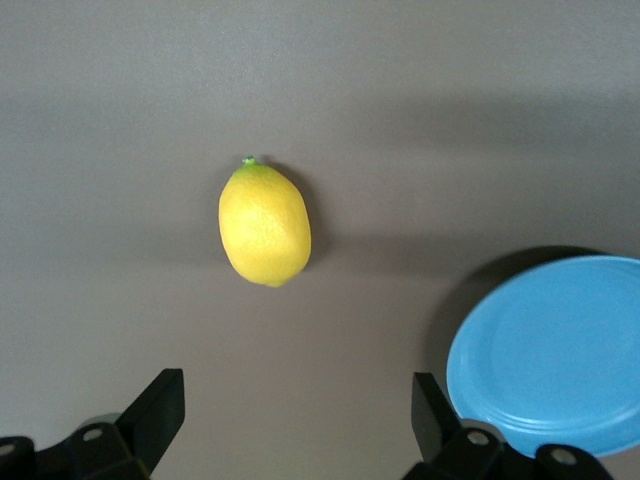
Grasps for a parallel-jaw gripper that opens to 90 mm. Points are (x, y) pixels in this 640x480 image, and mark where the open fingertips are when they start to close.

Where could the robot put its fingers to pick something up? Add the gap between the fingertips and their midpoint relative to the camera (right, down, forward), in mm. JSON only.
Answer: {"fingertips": [[215, 229], [323, 212]], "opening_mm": 81, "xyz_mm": [-39, -16, 279]}

